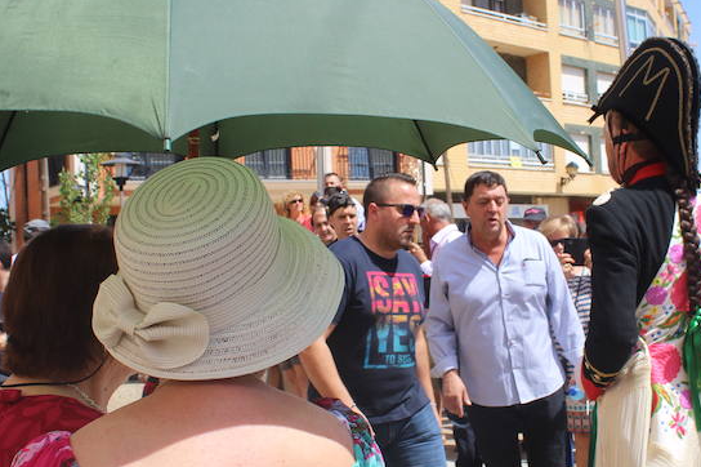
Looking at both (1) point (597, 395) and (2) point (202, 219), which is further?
(1) point (597, 395)

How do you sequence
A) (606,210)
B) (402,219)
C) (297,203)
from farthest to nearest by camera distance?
(297,203)
(402,219)
(606,210)

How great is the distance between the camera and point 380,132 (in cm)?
296

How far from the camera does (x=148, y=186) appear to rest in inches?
61.8

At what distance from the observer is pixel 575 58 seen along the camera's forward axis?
3459cm

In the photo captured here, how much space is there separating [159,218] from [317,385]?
2.38m

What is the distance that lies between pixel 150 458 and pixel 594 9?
37.5 metres

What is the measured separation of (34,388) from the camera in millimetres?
2035

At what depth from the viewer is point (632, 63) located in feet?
9.00

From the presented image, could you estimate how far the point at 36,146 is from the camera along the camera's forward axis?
10.8 ft

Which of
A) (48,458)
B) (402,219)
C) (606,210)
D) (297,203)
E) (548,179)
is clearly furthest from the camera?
(548,179)

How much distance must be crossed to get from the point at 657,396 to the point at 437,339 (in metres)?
2.10

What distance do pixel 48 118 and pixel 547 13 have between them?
33.1 m

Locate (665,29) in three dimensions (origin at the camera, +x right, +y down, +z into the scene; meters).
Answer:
(17.02, -11.05, 44.48)

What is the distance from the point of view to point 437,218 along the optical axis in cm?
778

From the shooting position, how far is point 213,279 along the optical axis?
4.65ft

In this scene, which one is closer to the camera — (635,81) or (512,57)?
(635,81)

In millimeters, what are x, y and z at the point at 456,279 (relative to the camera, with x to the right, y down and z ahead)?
(591, 253, 4636)

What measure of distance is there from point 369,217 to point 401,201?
204 millimetres

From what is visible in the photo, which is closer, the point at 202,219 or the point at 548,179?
the point at 202,219

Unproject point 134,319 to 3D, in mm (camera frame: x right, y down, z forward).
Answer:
(-361, 144, 1448)

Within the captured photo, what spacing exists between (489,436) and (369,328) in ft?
3.11

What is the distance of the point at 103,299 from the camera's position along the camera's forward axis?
1520 millimetres
